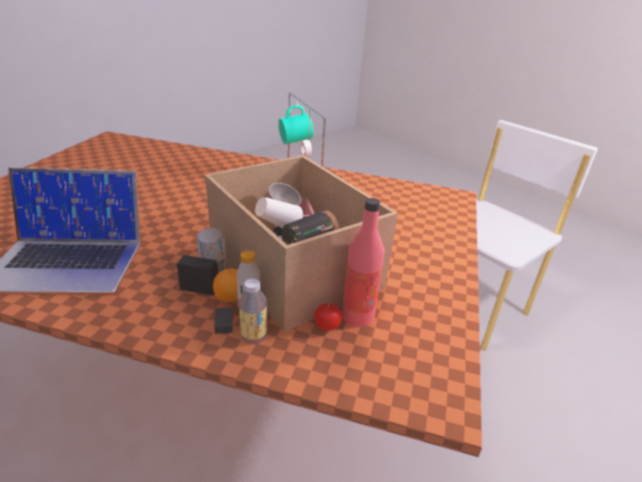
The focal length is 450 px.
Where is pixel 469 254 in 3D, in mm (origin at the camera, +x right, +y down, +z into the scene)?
(434, 40, 1304)

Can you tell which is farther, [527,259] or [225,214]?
[527,259]

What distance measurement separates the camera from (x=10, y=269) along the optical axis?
1105mm

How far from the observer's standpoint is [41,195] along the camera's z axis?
1.188 meters

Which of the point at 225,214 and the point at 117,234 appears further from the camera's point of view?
the point at 117,234

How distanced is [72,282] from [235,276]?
0.402m

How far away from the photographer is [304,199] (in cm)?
128.8

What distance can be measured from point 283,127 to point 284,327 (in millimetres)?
758

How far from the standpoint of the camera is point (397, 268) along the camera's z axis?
1.223 meters

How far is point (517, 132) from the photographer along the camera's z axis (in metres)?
1.940

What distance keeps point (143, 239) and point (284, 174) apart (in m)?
0.442

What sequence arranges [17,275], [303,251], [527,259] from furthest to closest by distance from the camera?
[527,259] > [17,275] > [303,251]

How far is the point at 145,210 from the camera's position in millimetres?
1419

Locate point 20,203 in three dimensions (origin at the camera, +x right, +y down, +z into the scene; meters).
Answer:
(-0.799, -0.100, 1.189)

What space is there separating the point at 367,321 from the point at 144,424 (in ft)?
3.330

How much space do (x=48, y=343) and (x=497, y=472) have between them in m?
1.786

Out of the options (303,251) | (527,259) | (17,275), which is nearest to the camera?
(303,251)

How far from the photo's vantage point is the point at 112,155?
5.844ft

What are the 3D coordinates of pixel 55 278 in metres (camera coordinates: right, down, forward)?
(-0.644, 0.091, 1.085)

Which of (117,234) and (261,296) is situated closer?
(261,296)

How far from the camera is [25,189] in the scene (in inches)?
46.52

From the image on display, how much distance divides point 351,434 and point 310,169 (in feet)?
3.104

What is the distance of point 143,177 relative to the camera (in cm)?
162.4
